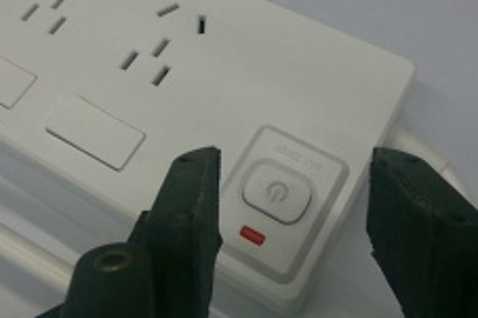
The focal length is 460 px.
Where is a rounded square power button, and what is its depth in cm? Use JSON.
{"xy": [279, 194], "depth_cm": 12.6}
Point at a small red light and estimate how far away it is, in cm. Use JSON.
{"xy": [253, 236], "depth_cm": 12.2}
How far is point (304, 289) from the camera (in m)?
0.118
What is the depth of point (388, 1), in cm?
18.6
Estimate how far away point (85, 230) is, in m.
0.152
